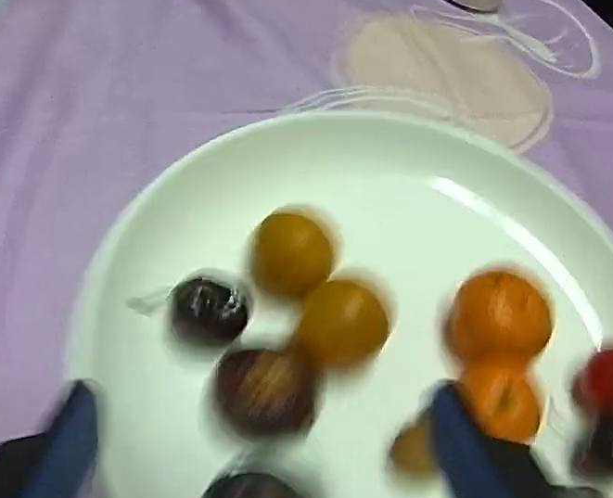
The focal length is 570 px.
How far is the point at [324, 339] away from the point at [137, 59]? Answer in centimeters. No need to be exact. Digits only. 23
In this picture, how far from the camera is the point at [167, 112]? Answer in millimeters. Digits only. 310
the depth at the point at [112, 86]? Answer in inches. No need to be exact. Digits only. 12
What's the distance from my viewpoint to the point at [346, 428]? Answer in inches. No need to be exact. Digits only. 8
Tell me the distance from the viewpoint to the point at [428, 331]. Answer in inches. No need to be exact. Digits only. 10
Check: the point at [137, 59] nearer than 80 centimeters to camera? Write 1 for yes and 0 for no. 1
